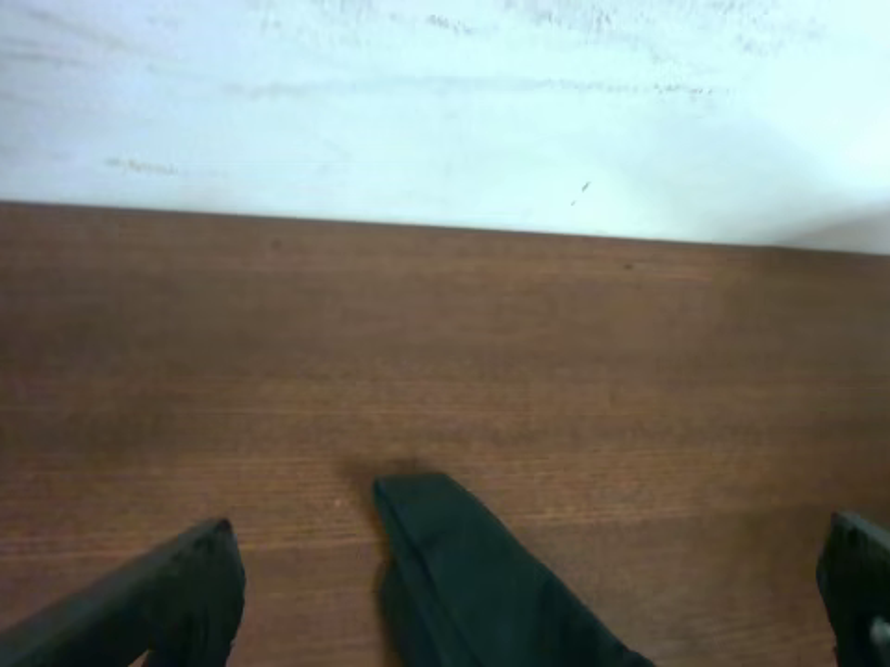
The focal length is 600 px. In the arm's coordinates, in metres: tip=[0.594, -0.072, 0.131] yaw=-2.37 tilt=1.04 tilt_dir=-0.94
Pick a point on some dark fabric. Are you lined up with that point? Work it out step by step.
Dark fabric: pixel (483, 610)
Spot straight below the gripper: (441, 636)
Error right in the image: about 0.014 m
Error up in the image: about 0.009 m
Image right, in the arm's axes = (cos(yaw), sin(yaw)) = (cos(-2.37), sin(-2.37)) = (-0.717, -0.697)
Image up, in the arm's axes = (-sin(yaw), cos(yaw)) = (0.697, -0.717)
Move = error right * image right + error up * image up = 0.014 * (-0.717, -0.697) + 0.009 * (0.697, -0.717) = (-0.004, -0.016) m
Goal = tip + move = (0.594, -0.072) + (-0.004, -0.016) = (0.590, -0.088) m
Distance to move = sqrt((-0.004)^2 + (-0.016)^2) = 0.016 m
Lined up (within 0.02 m)? 0.016 < 0.02, so yes
